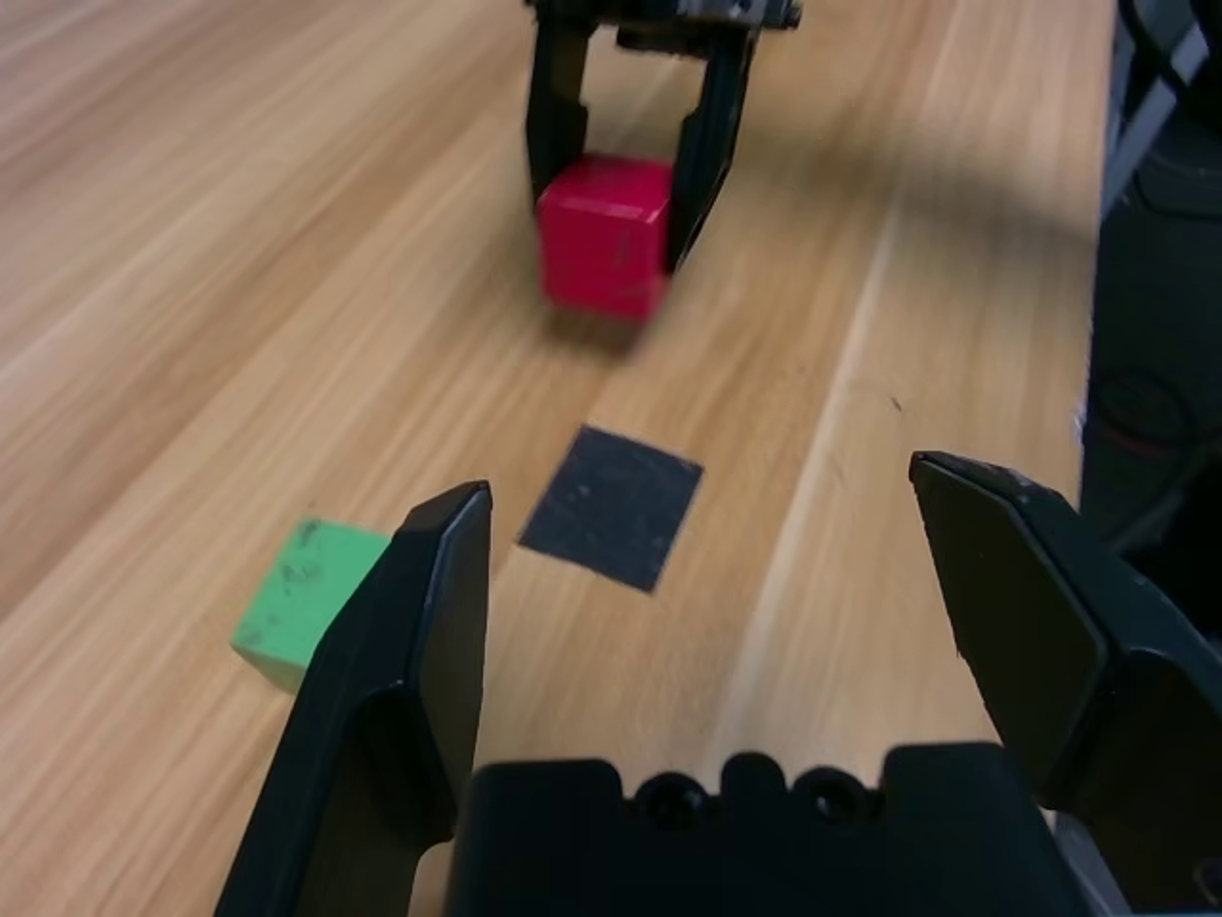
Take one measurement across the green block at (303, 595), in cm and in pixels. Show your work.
Actual size ≈ 4.4 cm
Edges: (257, 669), (347, 526)
Apparent size = √((347 − 257)² + (669 − 526)²) = 169 px
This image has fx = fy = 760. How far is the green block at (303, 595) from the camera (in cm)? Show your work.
Depth = focal length × actual size ÷ apparent size = 760 × 4.4 ÷ 169 = 19.8 cm
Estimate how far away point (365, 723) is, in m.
0.075
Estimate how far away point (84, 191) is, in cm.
37.0
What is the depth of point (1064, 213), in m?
0.354
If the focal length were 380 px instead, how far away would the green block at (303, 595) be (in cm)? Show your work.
Depth = focal length × actual size ÷ apparent size = 380 × 4.4 ÷ 169 = 9.9 cm
